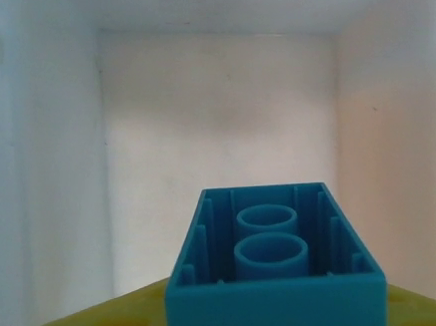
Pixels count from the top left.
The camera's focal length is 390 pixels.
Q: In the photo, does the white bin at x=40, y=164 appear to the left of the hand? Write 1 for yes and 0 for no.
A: 1
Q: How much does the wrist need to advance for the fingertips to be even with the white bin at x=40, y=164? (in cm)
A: 1.2 cm.
